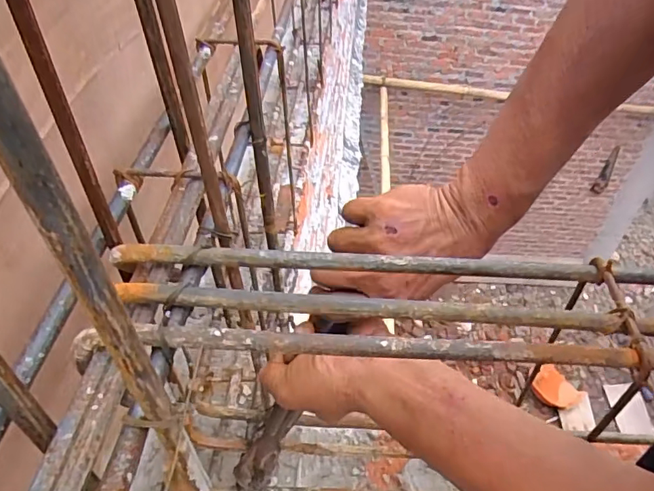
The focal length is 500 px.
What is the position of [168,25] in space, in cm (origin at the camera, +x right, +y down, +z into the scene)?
(-6.6, -9.4, 22.2)

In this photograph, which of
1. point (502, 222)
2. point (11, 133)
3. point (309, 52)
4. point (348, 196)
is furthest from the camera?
point (348, 196)

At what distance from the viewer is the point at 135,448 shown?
0.705 feet

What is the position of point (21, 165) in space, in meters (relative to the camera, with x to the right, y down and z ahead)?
(-0.072, -0.019, 0.129)

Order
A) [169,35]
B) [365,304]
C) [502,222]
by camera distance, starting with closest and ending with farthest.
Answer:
1. [169,35]
2. [365,304]
3. [502,222]

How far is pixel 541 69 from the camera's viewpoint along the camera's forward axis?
30.0cm

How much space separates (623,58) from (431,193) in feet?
0.46

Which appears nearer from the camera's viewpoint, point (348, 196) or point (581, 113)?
point (581, 113)

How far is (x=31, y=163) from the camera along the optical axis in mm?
130

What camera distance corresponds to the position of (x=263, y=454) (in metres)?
0.40

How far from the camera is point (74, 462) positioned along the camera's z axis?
210 mm

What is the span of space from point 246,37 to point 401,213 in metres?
0.15

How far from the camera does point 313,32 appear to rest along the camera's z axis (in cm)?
117.4

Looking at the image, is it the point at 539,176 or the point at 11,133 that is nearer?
the point at 11,133

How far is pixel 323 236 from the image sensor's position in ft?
3.76

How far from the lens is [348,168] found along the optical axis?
1.87 metres

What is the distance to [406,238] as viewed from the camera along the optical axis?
12.88 inches

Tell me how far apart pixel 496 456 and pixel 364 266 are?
0.13 m

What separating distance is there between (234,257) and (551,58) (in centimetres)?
22.4

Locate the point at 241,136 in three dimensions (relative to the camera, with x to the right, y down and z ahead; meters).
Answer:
(-0.062, -0.080, 0.376)

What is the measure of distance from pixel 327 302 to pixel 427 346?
0.06 meters

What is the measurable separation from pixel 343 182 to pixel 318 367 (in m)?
1.49

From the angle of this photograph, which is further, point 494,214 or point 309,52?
point 309,52
